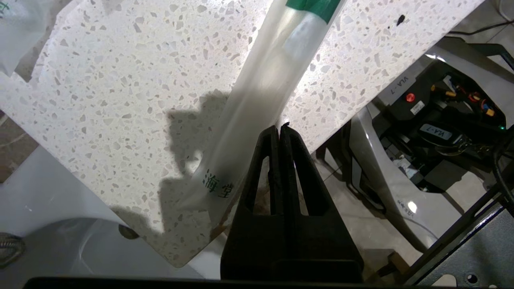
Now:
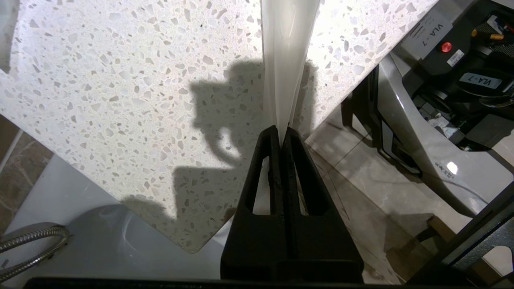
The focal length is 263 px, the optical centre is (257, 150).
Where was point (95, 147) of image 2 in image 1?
[100, 158]
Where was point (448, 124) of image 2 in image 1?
[409, 166]
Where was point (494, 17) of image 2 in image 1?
[449, 77]
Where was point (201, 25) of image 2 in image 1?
[216, 64]
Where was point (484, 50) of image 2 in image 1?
[440, 104]
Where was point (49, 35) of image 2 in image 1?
[76, 54]
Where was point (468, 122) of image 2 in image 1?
[426, 165]
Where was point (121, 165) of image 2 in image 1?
[122, 177]
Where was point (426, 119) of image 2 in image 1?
[391, 159]
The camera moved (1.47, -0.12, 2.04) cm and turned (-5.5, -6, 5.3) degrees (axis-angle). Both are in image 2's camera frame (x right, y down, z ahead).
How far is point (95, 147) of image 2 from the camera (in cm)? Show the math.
Same point in image 1: (100, 158)
Lens distortion: small
With the camera's turn undone = (100, 158) rotated by (5.5, 6, -5.3) degrees = (136, 145)
Disparity in x = 136 - 95 = 41 px
Pixels from centre = 136 - 257 = -121 px
Depth = (focal length * move right - pixels from centre * move ahead) / disparity = (263 * 1.47 - (-121) * 2.04) / 41 = (386.61 - (-246.84)) / 41 = 633.45 / 41 = 15.5 cm
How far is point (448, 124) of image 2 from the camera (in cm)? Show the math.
Same point in image 1: (409, 166)
Lens distortion: small
With the camera's turn undone = (409, 166) rotated by (5.5, 6, -5.3) degrees = (448, 125)
Disparity in y = 125 - 124 = 1 px, too small to triangulate
Estimated depth ~ 85.2 cm
